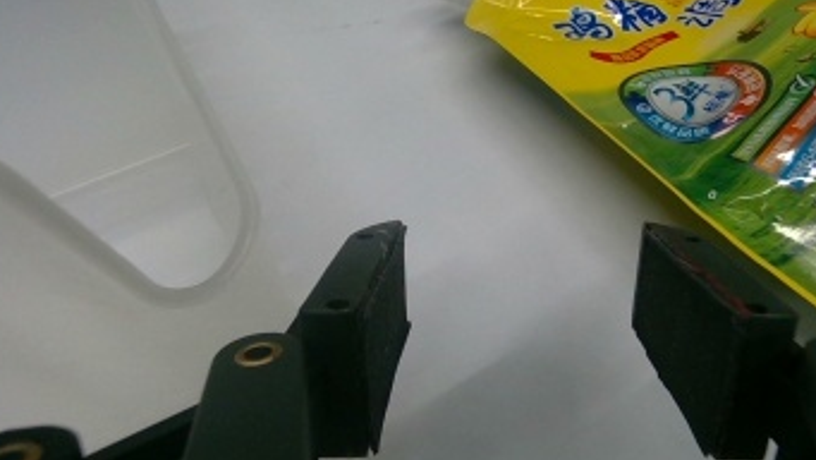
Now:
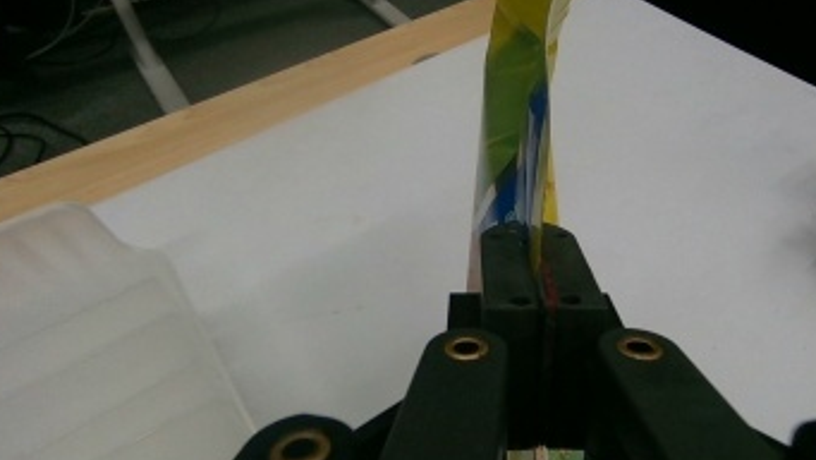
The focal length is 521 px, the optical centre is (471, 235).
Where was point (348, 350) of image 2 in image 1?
[353, 59]
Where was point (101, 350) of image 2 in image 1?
[46, 60]
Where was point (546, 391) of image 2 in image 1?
on the gripper
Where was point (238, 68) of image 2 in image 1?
hidden
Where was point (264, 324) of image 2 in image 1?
[249, 38]
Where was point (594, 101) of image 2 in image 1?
out of view
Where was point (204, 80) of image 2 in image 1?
hidden
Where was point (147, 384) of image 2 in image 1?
[89, 88]
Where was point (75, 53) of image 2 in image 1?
hidden
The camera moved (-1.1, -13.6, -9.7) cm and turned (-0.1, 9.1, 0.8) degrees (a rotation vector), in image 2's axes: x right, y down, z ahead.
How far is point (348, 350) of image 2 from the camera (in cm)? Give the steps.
In image 1: (353, 59)
Lens distortion: small
Corrected for the turn = (353, 59) rotated by (0.1, -9.1, -0.8) degrees = (259, 51)
Shift in y = 51 - 350 = -299 px
Pixels from centre = 51 - 235 = -184 px
Depth = (focal length * move down - pixels from centre * move ahead) / shift = (521 * (-13.6) - (-184) * (-9.7)) / (-299) = (-7085.6 - 1784.8) / (-299) = -8870.4 / (-299) = 29.7 cm
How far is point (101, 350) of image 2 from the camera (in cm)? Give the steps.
In image 1: (46, 60)
Lens distortion: small
Corrected for the turn = (46, 60) rotated by (0.1, -9.1, -0.8) degrees = (-117, 38)
Shift in y = 38 - 350 = -312 px
Pixels from centre = 38 - 235 = -197 px
Depth = (focal length * move down - pixels from centre * move ahead) / shift = (521 * (-13.6) - (-197) * (-9.7)) / (-312) = (-7085.6 - 1910.9) / (-312) = -8996.5 / (-312) = 28.8 cm
